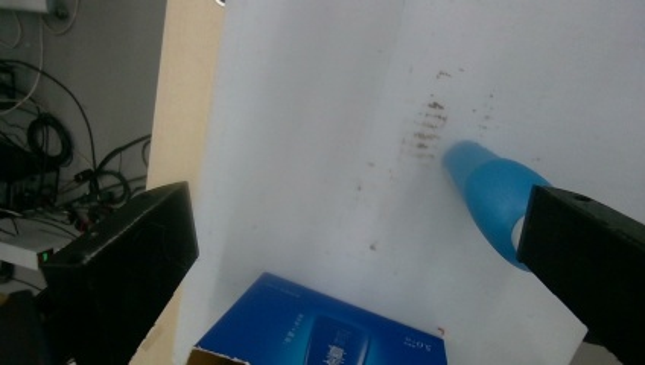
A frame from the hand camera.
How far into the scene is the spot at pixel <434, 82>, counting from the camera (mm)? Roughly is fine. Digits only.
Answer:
351
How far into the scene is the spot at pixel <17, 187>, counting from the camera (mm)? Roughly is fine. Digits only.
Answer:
1336
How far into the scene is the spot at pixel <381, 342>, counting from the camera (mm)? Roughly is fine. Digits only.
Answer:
370
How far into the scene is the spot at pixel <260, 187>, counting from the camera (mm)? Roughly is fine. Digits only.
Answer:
422
